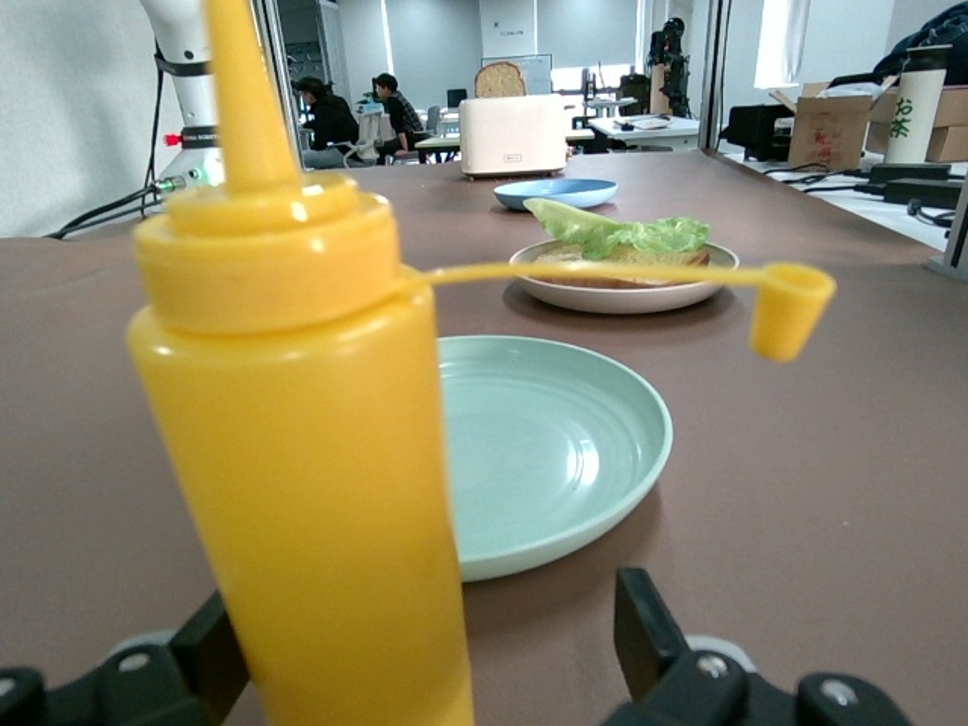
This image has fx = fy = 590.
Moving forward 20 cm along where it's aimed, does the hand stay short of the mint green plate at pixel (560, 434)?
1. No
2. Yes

1

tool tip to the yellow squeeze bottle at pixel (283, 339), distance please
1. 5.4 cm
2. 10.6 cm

2

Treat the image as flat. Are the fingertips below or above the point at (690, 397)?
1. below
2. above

1

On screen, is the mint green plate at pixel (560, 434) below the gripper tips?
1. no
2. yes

1

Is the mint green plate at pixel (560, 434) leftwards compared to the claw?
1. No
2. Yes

1

